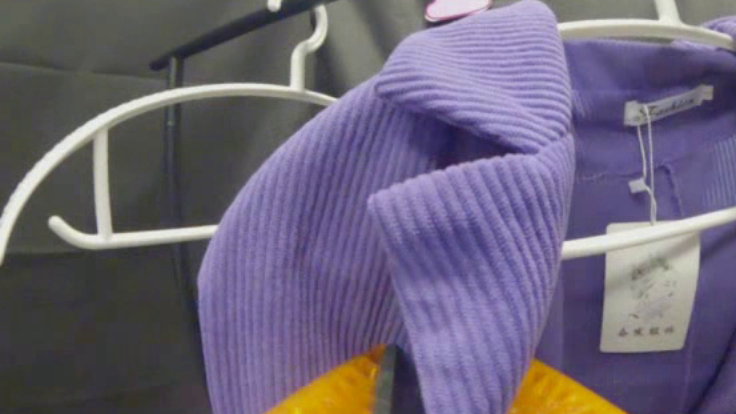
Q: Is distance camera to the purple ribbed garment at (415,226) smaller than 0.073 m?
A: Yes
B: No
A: B
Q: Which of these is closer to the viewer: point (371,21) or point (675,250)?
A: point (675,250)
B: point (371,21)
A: A
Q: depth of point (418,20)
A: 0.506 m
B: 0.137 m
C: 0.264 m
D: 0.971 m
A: D
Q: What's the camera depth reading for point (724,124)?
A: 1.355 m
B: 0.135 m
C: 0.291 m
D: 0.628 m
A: B
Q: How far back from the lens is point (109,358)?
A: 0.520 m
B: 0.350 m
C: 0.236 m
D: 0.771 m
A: D
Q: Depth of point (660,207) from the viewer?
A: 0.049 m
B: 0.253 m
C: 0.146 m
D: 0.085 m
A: C
